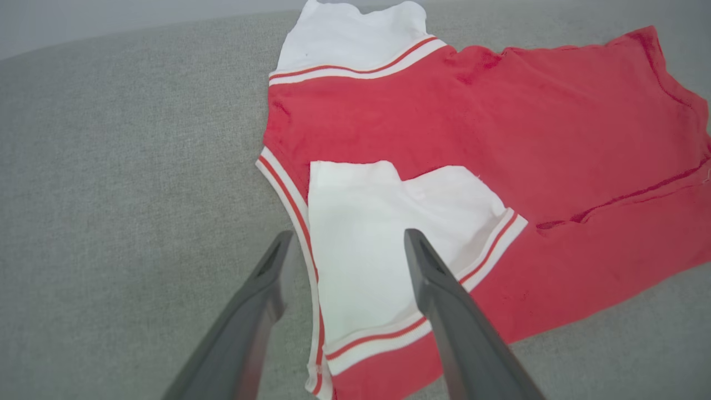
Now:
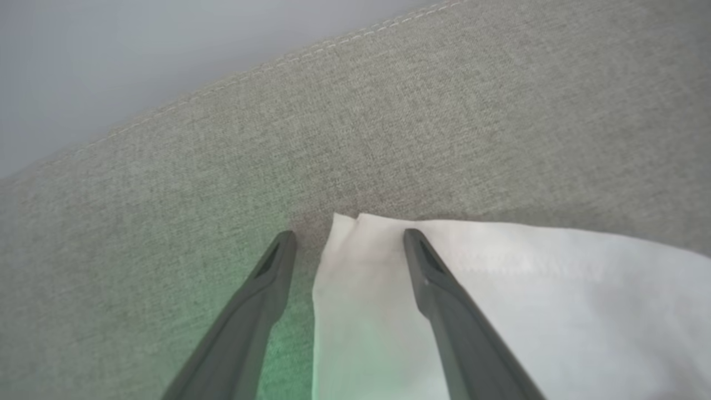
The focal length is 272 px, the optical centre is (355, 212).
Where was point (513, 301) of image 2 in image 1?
[402, 63]
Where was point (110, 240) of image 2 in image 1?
[252, 34]
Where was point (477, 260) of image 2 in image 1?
[390, 53]
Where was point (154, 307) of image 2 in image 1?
[266, 51]
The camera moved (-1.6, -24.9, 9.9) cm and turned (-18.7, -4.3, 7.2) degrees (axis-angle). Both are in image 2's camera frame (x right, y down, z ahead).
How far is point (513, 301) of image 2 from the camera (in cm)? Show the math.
Match in image 1: (402, 63)
Lens distortion: small
Corrected for the turn = (402, 63) rotated by (18.7, 4.3, -7.2) degrees = (409, -97)
Parallax in y = -97 − 301 = -398 px
Pixels from centre = -97 − 212 = -309 px
Depth = (focal length × move down − pixels from centre × move ahead) / parallax = (272 × (-24.9) − (-309) × 9.9) / (-398) = (-6772.8 − (-3059.1)) / (-398) = -3713.7 / (-398) = 9.3 cm
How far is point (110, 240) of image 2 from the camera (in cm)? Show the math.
Match in image 1: (252, 34)
Lens distortion: too large to triangulate
Depth by eye ≈ 10.0 cm
